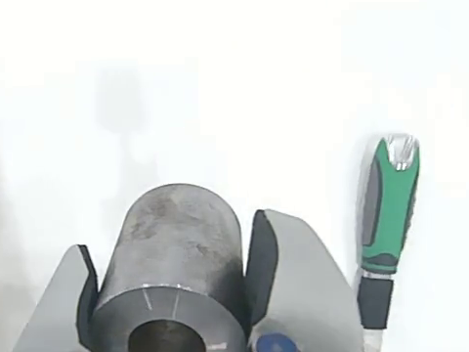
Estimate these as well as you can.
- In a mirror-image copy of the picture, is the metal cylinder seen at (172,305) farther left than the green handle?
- No
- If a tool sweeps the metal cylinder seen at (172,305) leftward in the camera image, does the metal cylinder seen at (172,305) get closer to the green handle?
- No
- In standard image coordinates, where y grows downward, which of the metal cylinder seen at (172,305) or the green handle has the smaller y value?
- The green handle
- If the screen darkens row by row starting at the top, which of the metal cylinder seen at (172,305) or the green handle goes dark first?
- The green handle
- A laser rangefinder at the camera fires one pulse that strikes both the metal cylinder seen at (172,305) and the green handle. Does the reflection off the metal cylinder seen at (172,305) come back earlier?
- Yes
